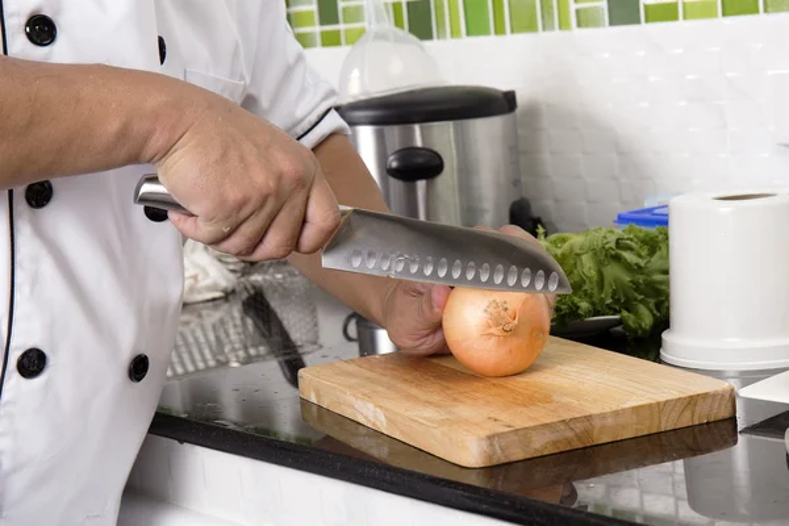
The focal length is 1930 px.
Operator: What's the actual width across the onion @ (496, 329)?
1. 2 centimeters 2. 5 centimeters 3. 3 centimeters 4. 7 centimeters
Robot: 4. 7 centimeters
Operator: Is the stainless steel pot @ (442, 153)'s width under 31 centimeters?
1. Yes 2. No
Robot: 1. Yes
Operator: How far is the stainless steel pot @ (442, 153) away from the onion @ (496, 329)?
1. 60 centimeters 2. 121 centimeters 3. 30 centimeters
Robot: 1. 60 centimeters
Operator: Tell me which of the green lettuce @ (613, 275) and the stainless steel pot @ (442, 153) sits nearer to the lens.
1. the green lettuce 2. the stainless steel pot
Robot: 1. the green lettuce
